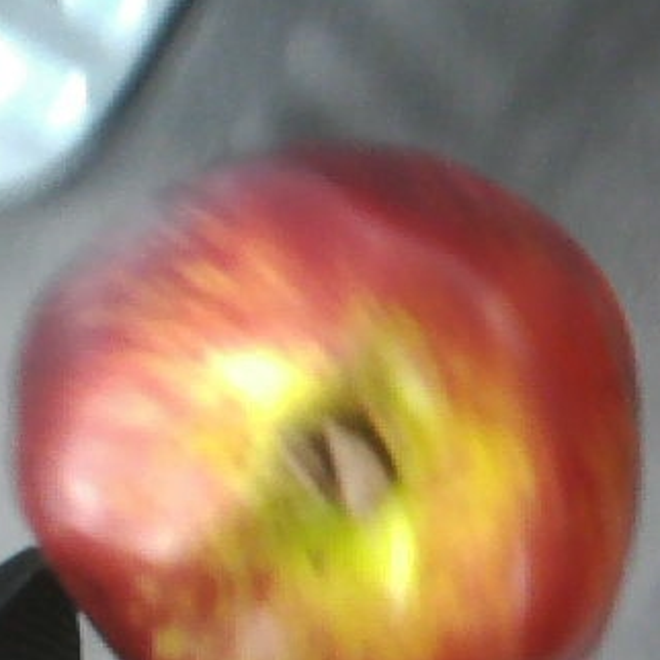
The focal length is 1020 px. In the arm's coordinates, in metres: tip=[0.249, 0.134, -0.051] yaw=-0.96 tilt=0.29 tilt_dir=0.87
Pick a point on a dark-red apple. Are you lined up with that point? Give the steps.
Dark-red apple: at (331, 451)
Where the gripper would land: (447, 626)
Gap right in the picture ≈ -0.010 m
Gap up in the picture ≈ 0.024 m
Picture right, in the arm's axes = (cos(yaw), sin(yaw)) = (cos(-0.96), sin(-0.96)) = (0.574, -0.819)
Picture up, in the arm's axes = (-sin(yaw), cos(yaw)) = (0.819, 0.574)
Move = gap right * picture right + gap up * picture up = -0.010 * (0.574, -0.819) + 0.024 * (0.819, 0.574) = (0.014, 0.022) m
Target = tip + move = (0.249, 0.134) + (0.014, 0.022) = (0.263, 0.156) m
Length of the move = sqrt(0.014^2 + 0.022^2) = 0.026 m
Lined up (within 0.02 m)? 0.026 >= 0.02, so no
